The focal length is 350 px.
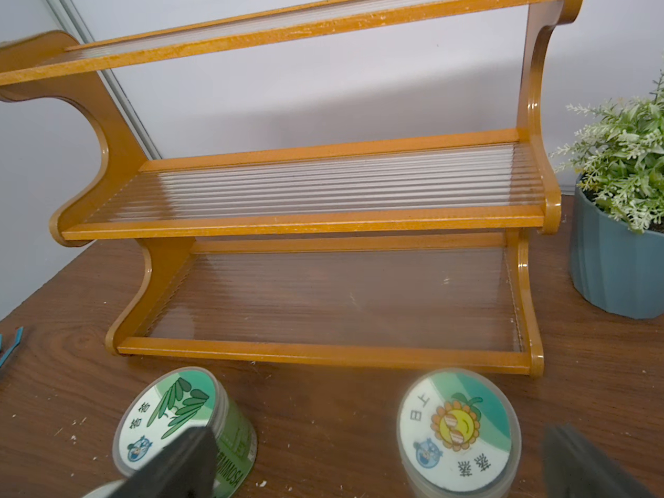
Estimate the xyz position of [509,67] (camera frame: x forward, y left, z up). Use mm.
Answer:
(455, -242, 229)

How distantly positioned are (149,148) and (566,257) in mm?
826

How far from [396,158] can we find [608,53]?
12.11 inches

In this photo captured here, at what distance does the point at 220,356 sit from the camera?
41.9cm

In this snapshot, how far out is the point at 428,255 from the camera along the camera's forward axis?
474 mm

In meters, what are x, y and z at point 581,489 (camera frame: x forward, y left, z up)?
(0.073, -0.055, -0.049)

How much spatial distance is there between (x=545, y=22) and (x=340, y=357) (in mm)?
328

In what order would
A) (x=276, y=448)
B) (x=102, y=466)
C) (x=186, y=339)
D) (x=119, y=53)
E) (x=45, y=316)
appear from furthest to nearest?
(x=45, y=316) > (x=186, y=339) > (x=102, y=466) > (x=276, y=448) > (x=119, y=53)

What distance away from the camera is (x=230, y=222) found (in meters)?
0.345

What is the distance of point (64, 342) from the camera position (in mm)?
531

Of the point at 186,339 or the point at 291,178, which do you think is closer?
the point at 291,178

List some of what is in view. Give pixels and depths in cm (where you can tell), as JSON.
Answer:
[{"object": "shelf", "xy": [306, 226], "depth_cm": 31.4}, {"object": "green-tree jar", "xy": [175, 421]}, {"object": "yellow-flower jar", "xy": [459, 442], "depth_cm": 23.5}]

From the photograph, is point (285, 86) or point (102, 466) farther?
point (285, 86)

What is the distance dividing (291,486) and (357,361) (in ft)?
0.391

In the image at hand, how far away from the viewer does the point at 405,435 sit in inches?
9.77

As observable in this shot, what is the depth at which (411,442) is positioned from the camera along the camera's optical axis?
24.4cm

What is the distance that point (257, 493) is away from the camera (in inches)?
12.90

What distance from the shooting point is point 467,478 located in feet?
0.715
